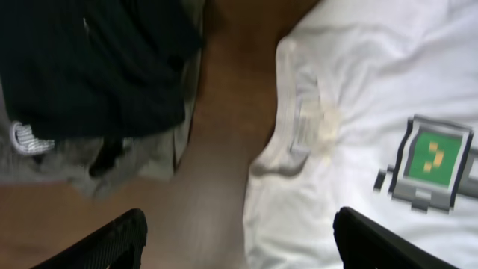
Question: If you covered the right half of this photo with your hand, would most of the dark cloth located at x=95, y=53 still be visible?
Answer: yes

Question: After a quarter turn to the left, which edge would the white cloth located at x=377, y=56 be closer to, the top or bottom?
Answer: top

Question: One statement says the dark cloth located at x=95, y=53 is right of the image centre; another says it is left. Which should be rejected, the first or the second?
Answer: the first

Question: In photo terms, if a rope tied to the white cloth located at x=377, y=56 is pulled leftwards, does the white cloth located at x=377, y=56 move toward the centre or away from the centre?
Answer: toward the centre

